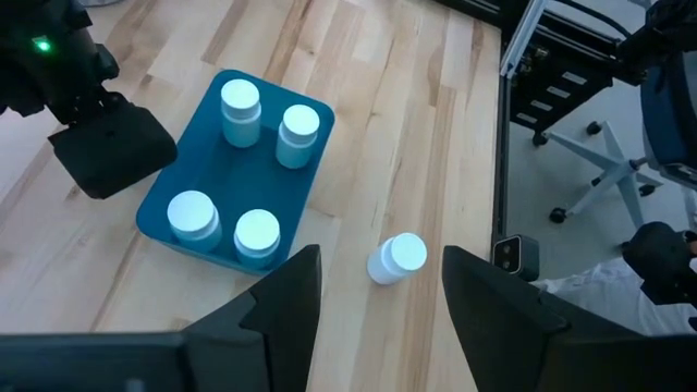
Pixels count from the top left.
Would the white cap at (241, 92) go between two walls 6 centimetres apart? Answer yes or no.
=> yes
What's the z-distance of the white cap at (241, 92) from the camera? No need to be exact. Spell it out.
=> thirty-four centimetres
